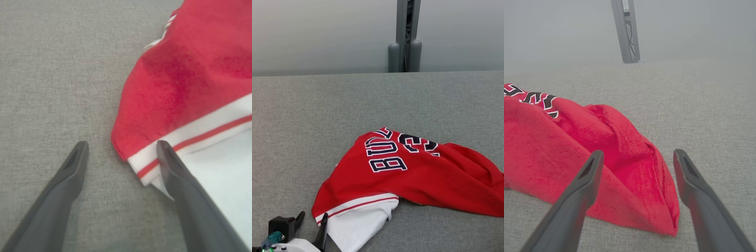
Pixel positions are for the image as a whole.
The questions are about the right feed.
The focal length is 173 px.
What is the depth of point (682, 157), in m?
0.10
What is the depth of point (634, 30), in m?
0.62
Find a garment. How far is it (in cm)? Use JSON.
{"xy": [535, 140], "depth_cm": 16.8}
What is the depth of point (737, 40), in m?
0.59
